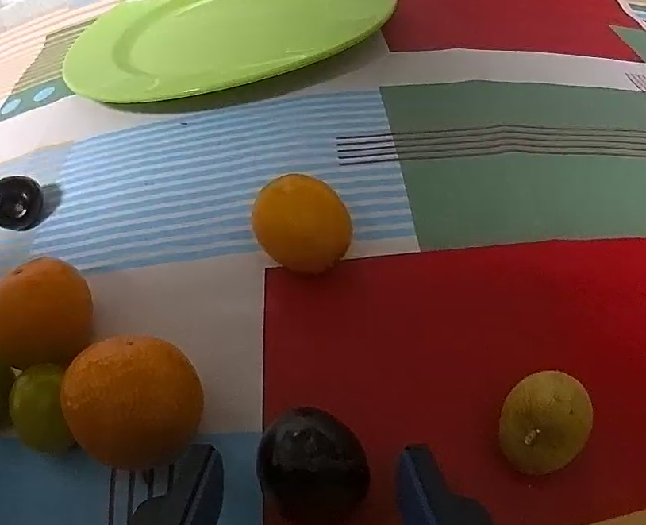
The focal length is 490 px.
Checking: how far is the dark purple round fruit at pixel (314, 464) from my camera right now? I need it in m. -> 0.108
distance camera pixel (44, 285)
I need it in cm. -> 13.8
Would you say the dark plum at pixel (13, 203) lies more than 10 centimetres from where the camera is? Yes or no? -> yes
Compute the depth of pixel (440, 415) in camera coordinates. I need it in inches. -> 5.3
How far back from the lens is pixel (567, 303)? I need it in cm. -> 15.3
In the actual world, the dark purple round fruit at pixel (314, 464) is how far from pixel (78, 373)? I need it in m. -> 0.067
